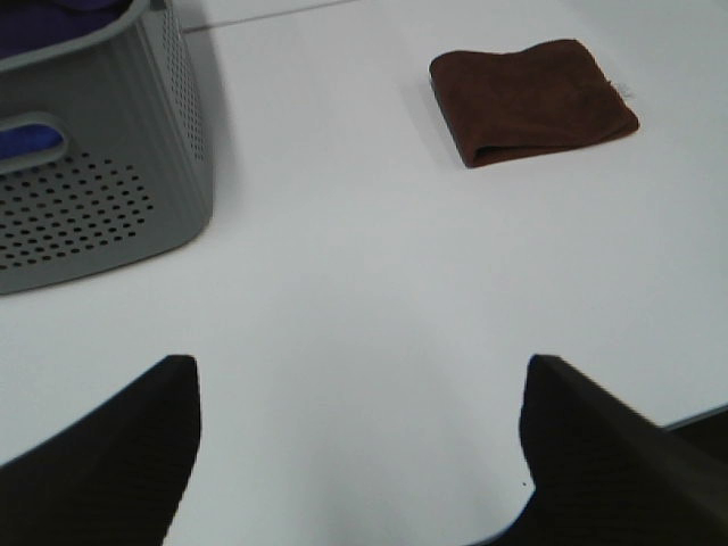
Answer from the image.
Between point x=106, y=526 and point x=333, y=424, the greater distance from the camera belongs to point x=333, y=424.
Point x=398, y=346 is at a depth of 40.3 cm.
For point x=333, y=224 versus point x=333, y=501, closer to the camera is point x=333, y=501.
Relative to the camera, point x=54, y=529 sits at a depth of 6.5 cm.
